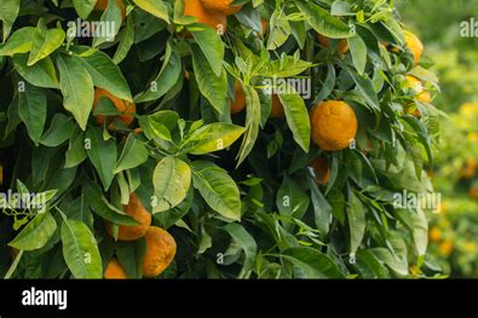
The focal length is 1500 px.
The green leaf seen at (251, 122) is how far from the camera? A rough figure will do.
Somewhere near 6 feet.
